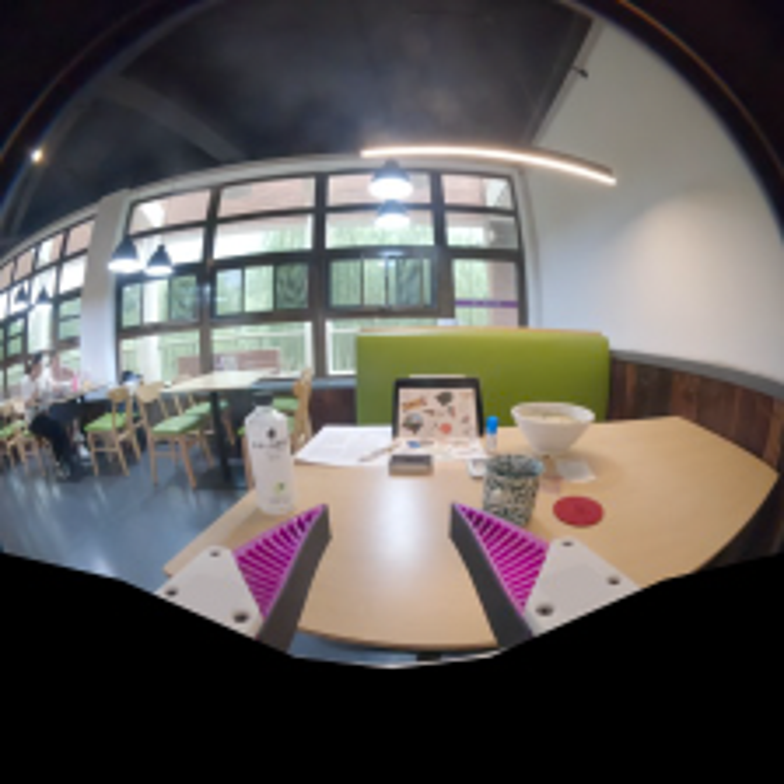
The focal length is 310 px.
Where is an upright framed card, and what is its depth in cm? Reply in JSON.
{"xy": [439, 414], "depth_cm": 84.1}
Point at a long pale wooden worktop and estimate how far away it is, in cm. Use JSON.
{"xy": [386, 579], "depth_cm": 31.0}
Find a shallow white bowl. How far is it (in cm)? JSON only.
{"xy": [551, 428], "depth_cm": 57.6}
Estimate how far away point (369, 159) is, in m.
2.681
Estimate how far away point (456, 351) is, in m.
1.381
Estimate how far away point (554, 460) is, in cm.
60.1
